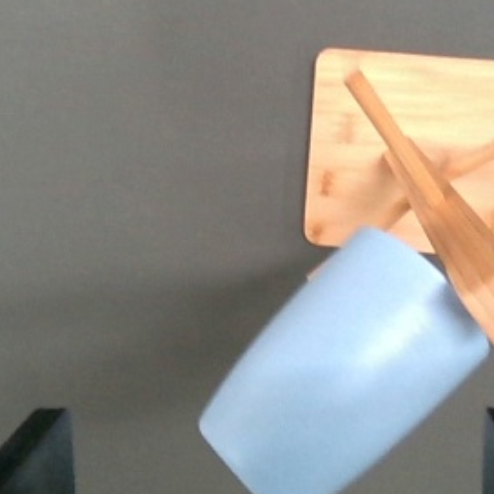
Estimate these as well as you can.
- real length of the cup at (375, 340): 11 centimeters
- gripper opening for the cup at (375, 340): 7 centimeters
